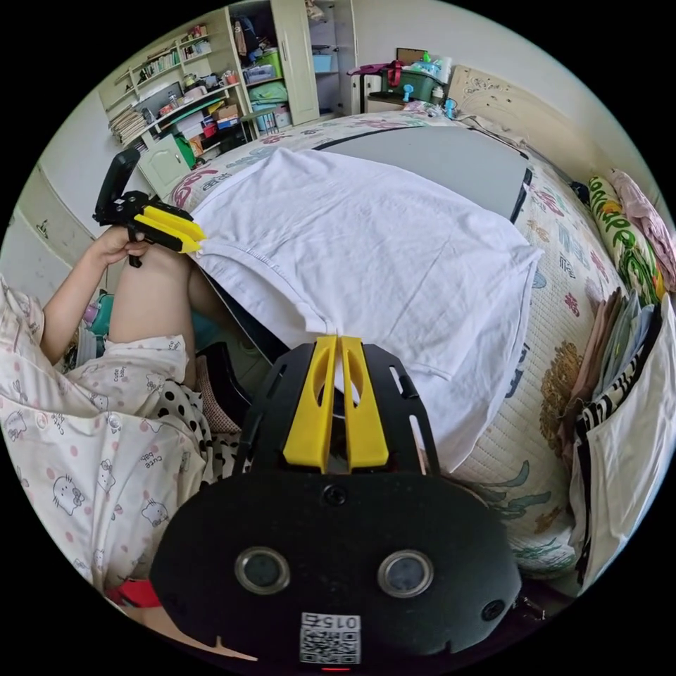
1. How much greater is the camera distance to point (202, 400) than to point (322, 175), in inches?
3.4
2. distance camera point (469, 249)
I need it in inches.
11.2
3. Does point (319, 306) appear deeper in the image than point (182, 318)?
nope
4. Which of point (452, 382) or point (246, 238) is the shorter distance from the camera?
point (452, 382)
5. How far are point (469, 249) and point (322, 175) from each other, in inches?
14.9
